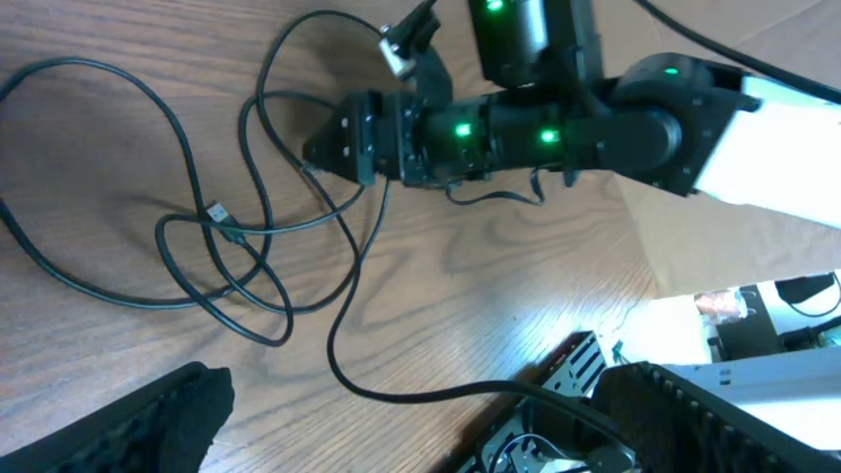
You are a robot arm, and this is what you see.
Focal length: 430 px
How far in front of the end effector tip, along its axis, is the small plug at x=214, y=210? approx. 23.5 centimeters
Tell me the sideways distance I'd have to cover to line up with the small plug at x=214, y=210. left by 16.2 centimeters
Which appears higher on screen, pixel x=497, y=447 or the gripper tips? the gripper tips
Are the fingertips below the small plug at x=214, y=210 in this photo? yes
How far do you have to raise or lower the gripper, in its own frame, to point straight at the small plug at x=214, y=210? down by 5.5 centimeters
